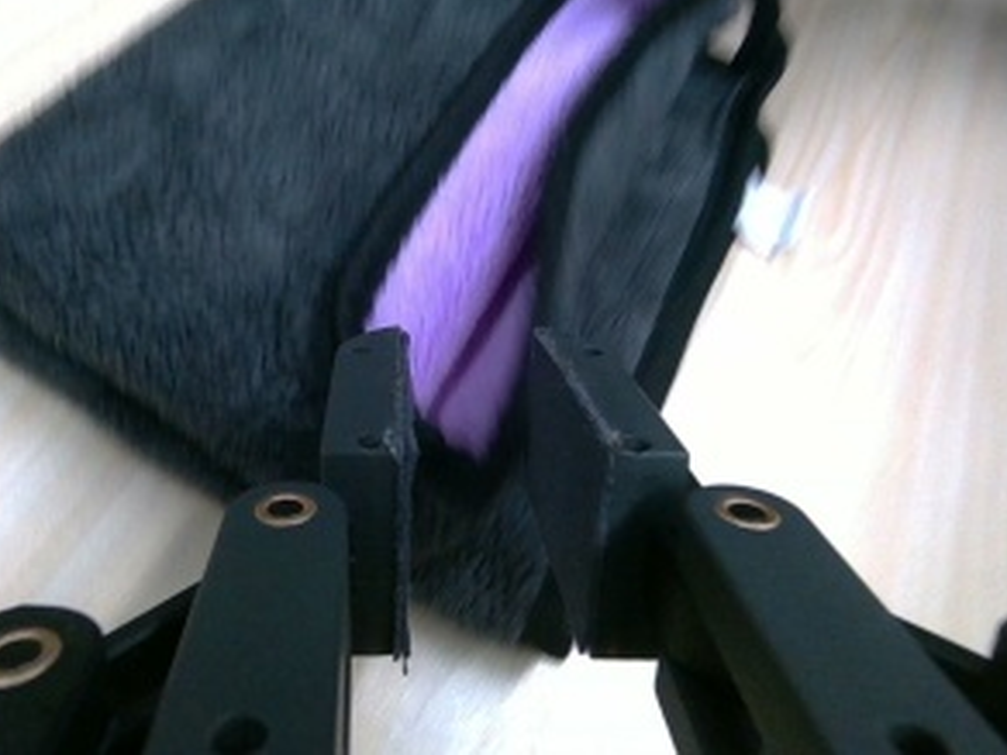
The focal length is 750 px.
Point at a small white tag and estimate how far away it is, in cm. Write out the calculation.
Position in the image: (770, 212)
Endpoints: (741, 206), (801, 233)
Span in pixels = √((801 − 741)² + (233 − 206)²) = 66 px
Real span ≈ 2.0 cm
Distance from the camera = focal length × real span / span in pixels = 750 × 2.0 / 66 = 22.7 cm
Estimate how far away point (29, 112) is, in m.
0.190
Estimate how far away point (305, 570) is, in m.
0.063
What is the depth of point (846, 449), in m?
0.184
